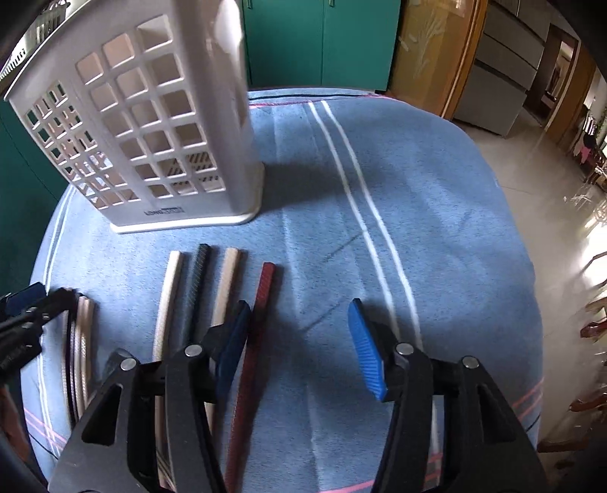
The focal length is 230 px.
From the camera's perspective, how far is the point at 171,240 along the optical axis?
0.150 m

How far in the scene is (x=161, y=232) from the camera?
153mm

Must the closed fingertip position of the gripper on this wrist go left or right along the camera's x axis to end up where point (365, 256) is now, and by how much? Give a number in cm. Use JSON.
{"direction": "right", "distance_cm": 3.9}

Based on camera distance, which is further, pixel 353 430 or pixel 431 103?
pixel 431 103

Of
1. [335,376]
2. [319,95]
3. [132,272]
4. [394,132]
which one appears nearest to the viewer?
[335,376]

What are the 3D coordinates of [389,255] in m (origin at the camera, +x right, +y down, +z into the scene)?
(0.057, 0.006, 0.142)

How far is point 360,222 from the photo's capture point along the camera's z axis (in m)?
0.153

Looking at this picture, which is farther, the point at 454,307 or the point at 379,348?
the point at 454,307

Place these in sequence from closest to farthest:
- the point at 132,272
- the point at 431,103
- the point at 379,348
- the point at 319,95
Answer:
the point at 379,348 < the point at 132,272 < the point at 319,95 < the point at 431,103

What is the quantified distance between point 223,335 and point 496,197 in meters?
0.252

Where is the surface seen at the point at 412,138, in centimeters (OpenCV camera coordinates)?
(10.8, -10.5, 19.0)

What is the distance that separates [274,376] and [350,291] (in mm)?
65

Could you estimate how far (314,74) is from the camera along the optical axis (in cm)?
112.6

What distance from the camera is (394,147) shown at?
0.183 meters

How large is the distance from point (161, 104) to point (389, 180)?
160 millimetres

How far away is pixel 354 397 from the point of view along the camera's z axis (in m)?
0.104

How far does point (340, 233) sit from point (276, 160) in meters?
0.082

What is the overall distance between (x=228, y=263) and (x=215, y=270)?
0.033 ft

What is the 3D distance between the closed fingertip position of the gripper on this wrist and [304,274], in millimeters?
22

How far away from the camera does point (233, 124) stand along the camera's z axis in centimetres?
9.6

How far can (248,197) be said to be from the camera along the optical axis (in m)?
0.144

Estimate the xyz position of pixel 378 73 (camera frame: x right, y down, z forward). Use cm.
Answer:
(48.3, -107.3, 109.2)

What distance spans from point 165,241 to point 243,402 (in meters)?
0.120

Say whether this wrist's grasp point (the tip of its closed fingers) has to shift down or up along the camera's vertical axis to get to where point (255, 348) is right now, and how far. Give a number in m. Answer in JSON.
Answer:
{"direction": "down", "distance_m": 0.020}

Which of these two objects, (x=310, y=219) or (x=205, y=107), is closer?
(x=205, y=107)

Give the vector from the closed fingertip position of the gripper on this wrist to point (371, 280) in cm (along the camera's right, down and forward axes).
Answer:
(4.1, -1.6, 0.5)

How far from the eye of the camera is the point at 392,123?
197mm
